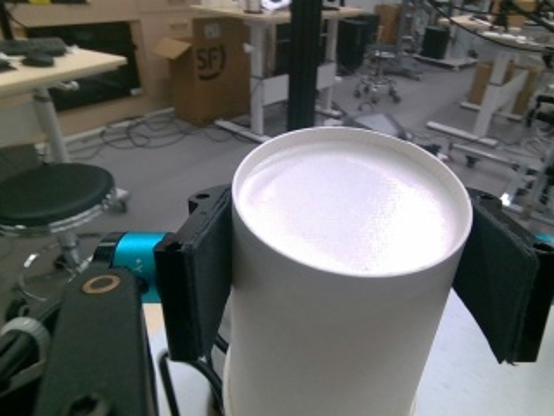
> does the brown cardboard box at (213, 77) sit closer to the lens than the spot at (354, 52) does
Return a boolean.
true
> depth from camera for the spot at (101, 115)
2.49 m
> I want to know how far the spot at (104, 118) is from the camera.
2.51 m
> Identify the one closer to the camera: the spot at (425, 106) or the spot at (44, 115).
the spot at (44, 115)
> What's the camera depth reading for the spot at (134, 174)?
1.98 m
